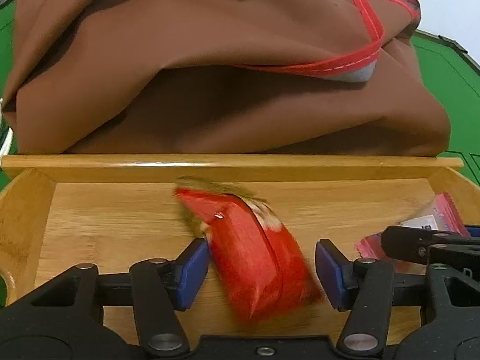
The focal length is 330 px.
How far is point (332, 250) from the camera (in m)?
0.13
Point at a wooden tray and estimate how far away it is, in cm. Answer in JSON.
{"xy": [107, 210], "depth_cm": 18.7}
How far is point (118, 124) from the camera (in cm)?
19.1
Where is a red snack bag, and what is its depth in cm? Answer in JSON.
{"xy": [263, 271], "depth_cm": 13.7}
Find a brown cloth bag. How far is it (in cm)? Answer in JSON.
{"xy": [171, 46], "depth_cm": 15.8}
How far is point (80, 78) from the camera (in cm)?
16.4
